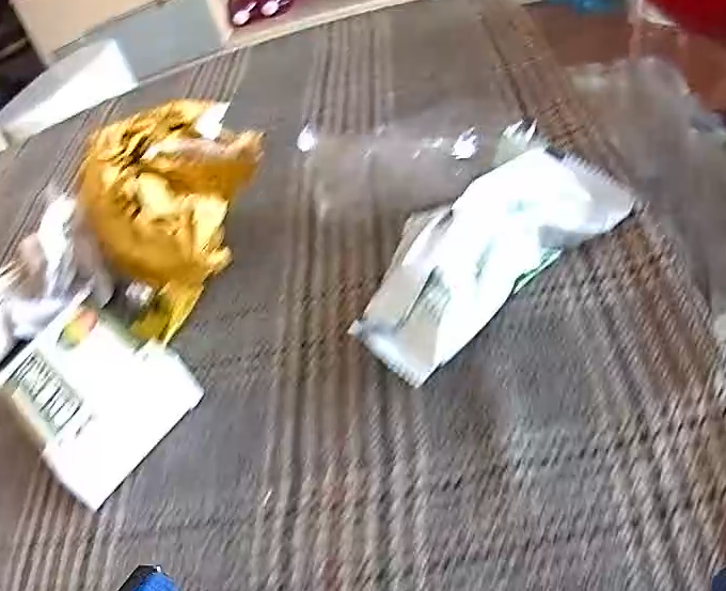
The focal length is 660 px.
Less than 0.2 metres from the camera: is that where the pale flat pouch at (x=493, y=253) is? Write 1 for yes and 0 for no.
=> 0
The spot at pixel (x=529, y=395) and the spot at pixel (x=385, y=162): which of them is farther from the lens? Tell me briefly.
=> The spot at pixel (x=385, y=162) is deeper.
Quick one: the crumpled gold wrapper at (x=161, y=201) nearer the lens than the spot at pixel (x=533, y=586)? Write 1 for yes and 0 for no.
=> 0
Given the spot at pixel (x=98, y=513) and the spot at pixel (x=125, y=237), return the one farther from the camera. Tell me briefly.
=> The spot at pixel (x=125, y=237).
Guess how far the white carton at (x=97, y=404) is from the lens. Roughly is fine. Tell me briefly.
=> That's 0.25 metres.
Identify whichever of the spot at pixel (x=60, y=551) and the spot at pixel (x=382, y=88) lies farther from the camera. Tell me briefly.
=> The spot at pixel (x=382, y=88), it's more distant.
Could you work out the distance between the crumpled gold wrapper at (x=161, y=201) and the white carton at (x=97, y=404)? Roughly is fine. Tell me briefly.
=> My estimate is 0.09 metres.
